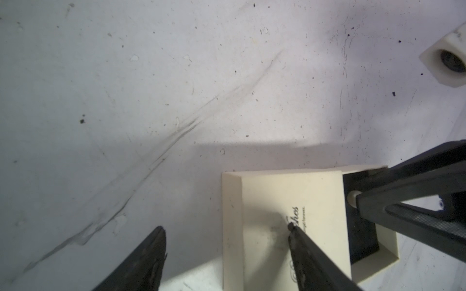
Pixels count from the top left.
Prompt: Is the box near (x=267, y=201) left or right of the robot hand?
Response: right

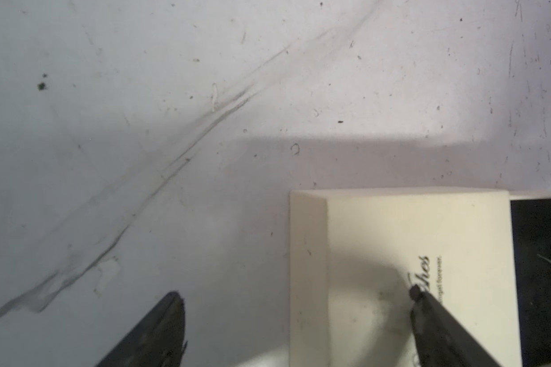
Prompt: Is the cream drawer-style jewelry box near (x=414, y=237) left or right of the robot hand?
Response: right

